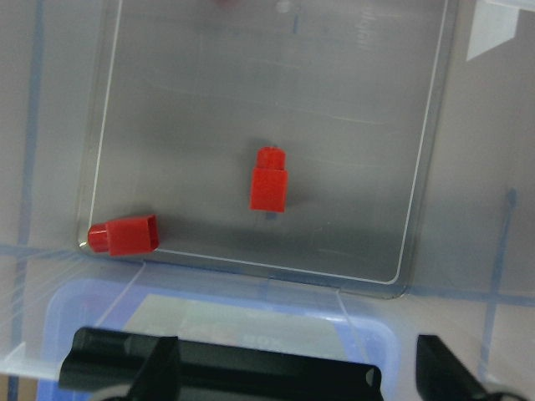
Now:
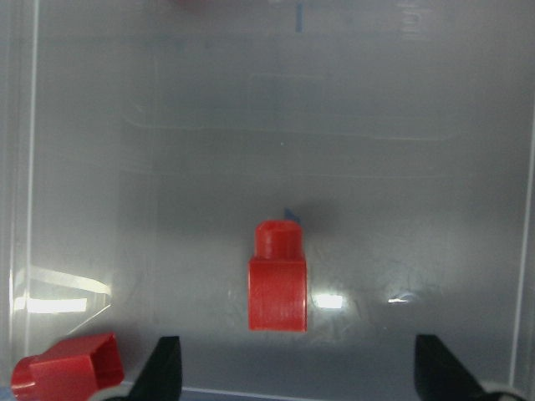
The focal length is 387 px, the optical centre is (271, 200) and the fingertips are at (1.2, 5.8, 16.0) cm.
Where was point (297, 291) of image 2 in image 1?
[281, 188]
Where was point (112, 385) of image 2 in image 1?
[151, 248]
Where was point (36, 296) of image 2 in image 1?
[100, 189]
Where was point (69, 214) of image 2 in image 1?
[131, 134]
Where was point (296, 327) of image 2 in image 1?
[279, 209]
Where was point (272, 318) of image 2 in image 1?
[265, 202]
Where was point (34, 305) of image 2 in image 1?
[98, 194]
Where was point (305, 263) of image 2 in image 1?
[287, 172]
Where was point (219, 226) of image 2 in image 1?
[231, 150]
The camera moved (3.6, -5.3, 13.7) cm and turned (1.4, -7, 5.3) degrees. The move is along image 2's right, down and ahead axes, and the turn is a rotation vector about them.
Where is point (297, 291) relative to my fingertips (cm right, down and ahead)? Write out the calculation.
In image 1: (281, 188)
Lens distortion: small
With the camera's turn undone = (281, 188) rotated by (-1.4, 7, -5.3) degrees = (328, 194)
Disparity in y = 194 - 291 = -97 px
Pixels from centre = 194 - 200 = -6 px
Depth = (focal length * move down - pixels from centre * move ahead) / disparity = (387 * (-5.3) - (-6) * 13.7) / (-97) = (-2051.1 - (-82.2)) / (-97) = -1968.9 / (-97) = 20.3 cm
Right of the camera = (x - centre x) * depth / focal length = (297 - 271) * 20.3 / 387 = 1.4 cm
Down from the camera = (y - centre y) * depth / focal length = (291 - 200) * 20.3 / 387 = 4.8 cm
Offset = (right, down, depth) - fingertips = (1.4, 4.8, 20.3) - (1.2, 5.8, 16.0) = (0.2, -1.0, 4.3) cm
If I closed now, would that point be between the fingertips? no
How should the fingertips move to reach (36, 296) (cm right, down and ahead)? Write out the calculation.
In image 1: (100, 189)
Lens distortion: small
With the camera's turn undone = (100, 189) rotated by (-1.4, 7, -5.3) degrees = (154, 212)
Disparity in x = 154 - 36 = 118 px
Pixels from centre = 154 - 271 = -117 px
Depth = (focal length * move right - pixels from centre * move ahead) / disparity = (387 * 3.6 - (-117) * 13.7) / 118 = (1393.2 - (-1602.9)) / 118 = 2996.1 / 118 = 25.4 cm
Right of the camera = (x - centre x) * depth / focal length = (36 - 271) * 25.4 / 387 = -15.4 cm
Down from the camera = (y - centre y) * depth / focal length = (296 - 200) * 25.4 / 387 = 6.3 cm
Offset = (right, down, depth) - fingertips = (-15.4, 6.3, 25.4) - (1.2, 5.8, 16.0) = (-16.6, 0.5, 9.4) cm
If I closed now, would that point be between the fingertips? no
